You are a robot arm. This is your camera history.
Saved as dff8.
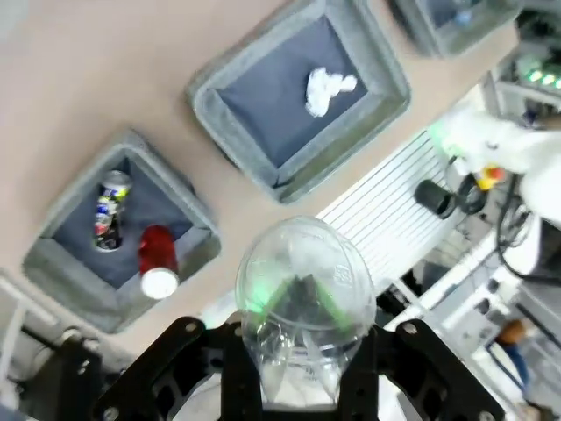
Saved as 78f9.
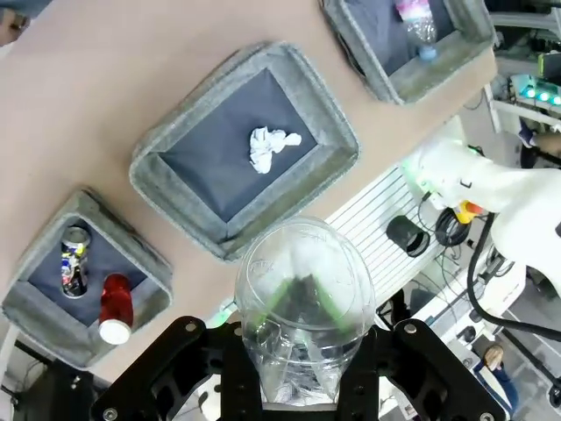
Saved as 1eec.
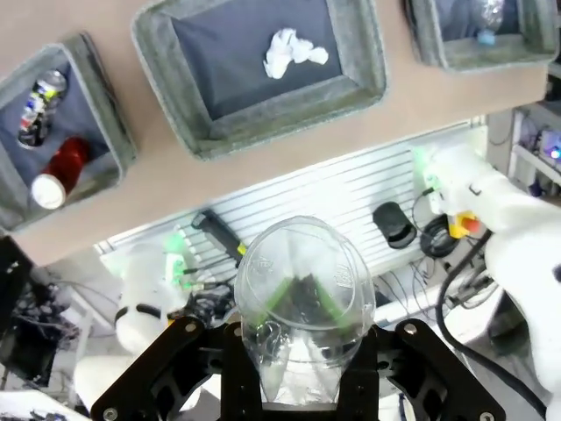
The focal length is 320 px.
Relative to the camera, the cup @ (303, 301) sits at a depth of 0.103 meters.
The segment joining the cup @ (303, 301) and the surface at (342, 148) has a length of 0.446 meters.
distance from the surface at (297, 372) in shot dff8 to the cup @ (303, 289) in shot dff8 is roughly 0.029 meters
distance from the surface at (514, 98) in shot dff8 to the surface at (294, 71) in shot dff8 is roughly 2.184 meters
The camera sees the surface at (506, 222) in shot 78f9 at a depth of 0.519 meters.
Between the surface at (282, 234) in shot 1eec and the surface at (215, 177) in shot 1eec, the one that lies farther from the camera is the surface at (215, 177) in shot 1eec.
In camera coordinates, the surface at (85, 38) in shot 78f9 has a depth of 0.337 meters.
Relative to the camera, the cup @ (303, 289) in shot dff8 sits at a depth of 0.107 meters.
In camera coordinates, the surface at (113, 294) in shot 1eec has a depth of 1.845 meters.
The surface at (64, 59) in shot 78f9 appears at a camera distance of 0.338 meters.
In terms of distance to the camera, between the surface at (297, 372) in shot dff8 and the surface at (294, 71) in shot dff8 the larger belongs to the surface at (294, 71) in shot dff8.
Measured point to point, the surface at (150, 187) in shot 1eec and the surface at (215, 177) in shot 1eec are 0.114 meters apart.
